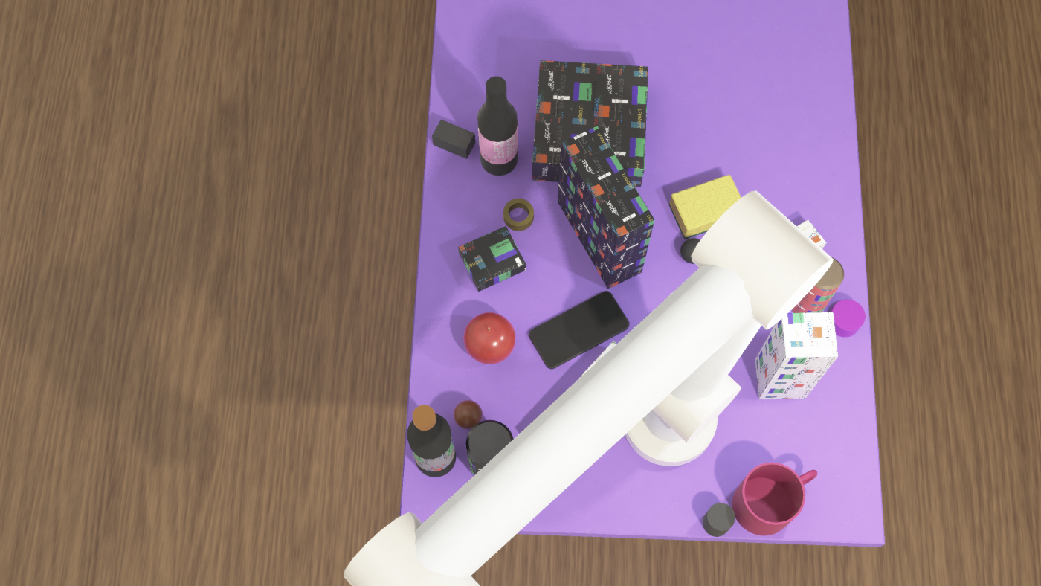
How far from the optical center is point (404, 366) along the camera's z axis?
9.234 feet

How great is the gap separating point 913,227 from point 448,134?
4.722 feet

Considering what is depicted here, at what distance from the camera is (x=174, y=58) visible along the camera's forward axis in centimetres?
310.4

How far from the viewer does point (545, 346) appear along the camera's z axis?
185.7 centimetres

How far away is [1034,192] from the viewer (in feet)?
9.732

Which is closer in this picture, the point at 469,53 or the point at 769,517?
the point at 769,517

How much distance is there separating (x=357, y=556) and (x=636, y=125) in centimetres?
87.5

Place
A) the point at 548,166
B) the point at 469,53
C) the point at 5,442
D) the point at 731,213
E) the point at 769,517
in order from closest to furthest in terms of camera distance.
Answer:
the point at 731,213, the point at 769,517, the point at 548,166, the point at 469,53, the point at 5,442

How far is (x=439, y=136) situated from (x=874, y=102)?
1507mm

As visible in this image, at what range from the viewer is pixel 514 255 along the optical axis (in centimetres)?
189.0

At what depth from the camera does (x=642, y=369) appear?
132.4 cm

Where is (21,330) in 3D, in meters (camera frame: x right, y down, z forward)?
(-1.153, 0.087, 2.848)

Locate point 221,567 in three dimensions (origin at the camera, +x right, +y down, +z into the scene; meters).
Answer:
(-0.645, 0.591, 2.655)

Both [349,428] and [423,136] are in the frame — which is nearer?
[349,428]

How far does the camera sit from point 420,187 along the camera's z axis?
2975 millimetres

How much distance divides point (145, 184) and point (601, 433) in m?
1.969

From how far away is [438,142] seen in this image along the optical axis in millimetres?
1969
